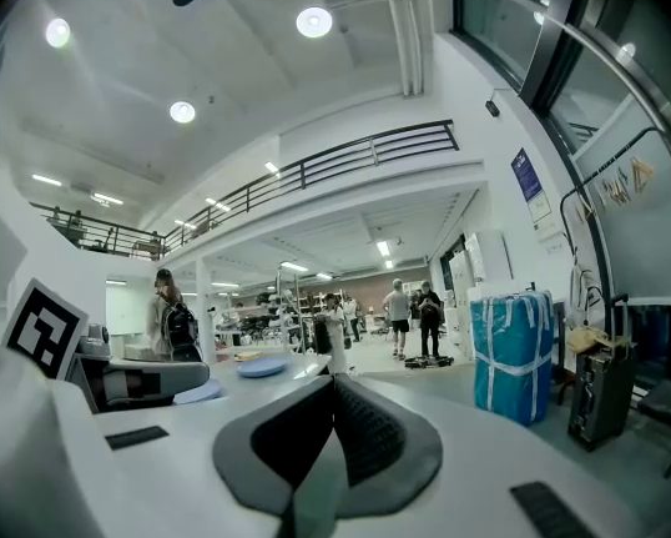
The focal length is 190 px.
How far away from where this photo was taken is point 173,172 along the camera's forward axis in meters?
4.263

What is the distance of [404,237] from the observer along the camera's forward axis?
185.45 inches

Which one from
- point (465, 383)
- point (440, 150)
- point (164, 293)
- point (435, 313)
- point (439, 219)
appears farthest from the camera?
point (439, 219)

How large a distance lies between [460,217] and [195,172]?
666.6 cm

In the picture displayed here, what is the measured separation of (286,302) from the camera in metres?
3.091

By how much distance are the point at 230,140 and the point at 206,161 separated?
101.6 centimetres

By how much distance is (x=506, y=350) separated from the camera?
2.839ft

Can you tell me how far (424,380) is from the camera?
2.173m

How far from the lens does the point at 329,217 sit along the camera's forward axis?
279.2cm

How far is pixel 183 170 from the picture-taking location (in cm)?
423.8

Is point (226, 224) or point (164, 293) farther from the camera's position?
point (226, 224)

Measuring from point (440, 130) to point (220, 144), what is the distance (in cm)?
471.9

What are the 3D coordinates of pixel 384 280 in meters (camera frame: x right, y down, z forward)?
(1.621, 0.361, 6.083)

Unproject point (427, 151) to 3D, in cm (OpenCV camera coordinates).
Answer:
(138.6, -180.9, 249.8)

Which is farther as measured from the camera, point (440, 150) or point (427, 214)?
point (427, 214)

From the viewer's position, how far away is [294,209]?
2.870 meters

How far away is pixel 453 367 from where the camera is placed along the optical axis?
2336 mm

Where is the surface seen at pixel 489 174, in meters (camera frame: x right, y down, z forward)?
(1.925, -1.228, 1.874)

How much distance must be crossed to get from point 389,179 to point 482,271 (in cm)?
169.8

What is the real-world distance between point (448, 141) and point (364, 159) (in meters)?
1.356

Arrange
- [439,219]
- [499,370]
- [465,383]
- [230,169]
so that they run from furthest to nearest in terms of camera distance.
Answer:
1. [230,169]
2. [439,219]
3. [465,383]
4. [499,370]

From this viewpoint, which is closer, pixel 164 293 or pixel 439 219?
pixel 164 293

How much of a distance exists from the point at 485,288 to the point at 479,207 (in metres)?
1.316
